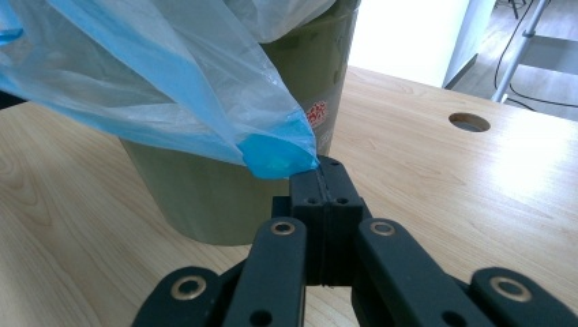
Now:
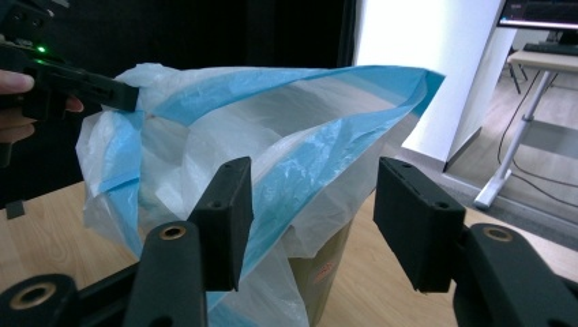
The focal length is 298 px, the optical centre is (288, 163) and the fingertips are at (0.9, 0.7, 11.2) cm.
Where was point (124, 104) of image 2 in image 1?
out of view
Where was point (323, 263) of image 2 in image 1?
[314, 100]
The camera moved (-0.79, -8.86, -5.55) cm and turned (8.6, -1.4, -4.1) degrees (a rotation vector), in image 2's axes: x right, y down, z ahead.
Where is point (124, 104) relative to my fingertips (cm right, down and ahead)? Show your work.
Match in image 1: out of view, so can't triangulate
Depth ≈ 26.3 cm
Right of the camera = (x - centre x) · depth / focal length = (124 - 288) · 26.3 / 298 = -14.5 cm
Down from the camera = (y - centre y) · depth / focal length = (104 - 163) · 26.3 / 298 = -5.2 cm
From the fingertips = (right, down, depth) - fingertips = (-14.5, -5.2, 26.3) - (0.9, 0.7, 11.2) = (-15.4, -5.9, 15.1) cm
Would the fingertips close on that exact spot? no
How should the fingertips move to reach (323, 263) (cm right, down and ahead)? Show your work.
Match in image 1: (314, 100)
Lens distortion: small
Corrected for the turn = (314, 100) rotated by (-8.6, 1.4, 4.1) degrees = (324, 148)
Disparity in y = 148 - 263 = -115 px
Pixels from centre = 148 - 163 = -15 px
Depth = (focal length · move down - pixels from centre · move ahead) / disparity = (298 · (-8.86) - (-15) · (-5.55)) / (-115) = (-2640.28 - 83.25) / (-115) = -2723.53 / (-115) = 23.7 cm
Right of the camera = (x - centre x) · depth / focal length = (323 - 288) · 23.7 / 298 = 2.8 cm
Down from the camera = (y - centre y) · depth / focal length = (263 - 163) · 23.7 / 298 = 8.0 cm
From the fingertips = (right, down, depth) - fingertips = (2.8, 8.0, 23.7) - (0.9, 0.7, 11.2) = (1.9, 7.3, 12.5) cm
Would the fingertips close on that exact spot? no
